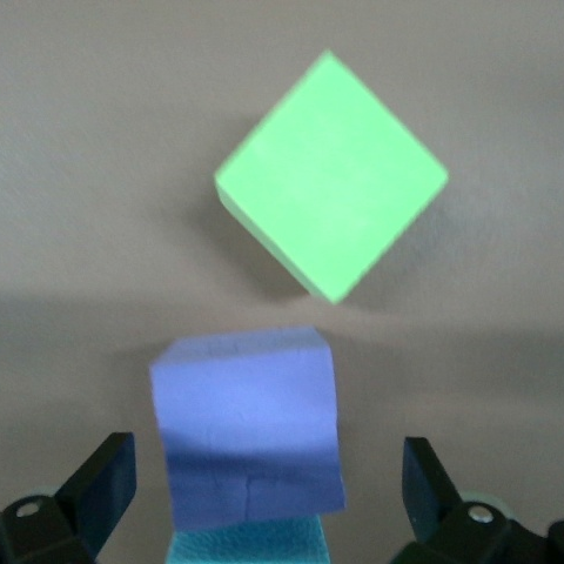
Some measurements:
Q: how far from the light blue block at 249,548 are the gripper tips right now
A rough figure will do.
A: About 3 cm.
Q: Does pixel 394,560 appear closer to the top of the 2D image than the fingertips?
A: No.
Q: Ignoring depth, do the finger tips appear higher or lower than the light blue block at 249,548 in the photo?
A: Higher.
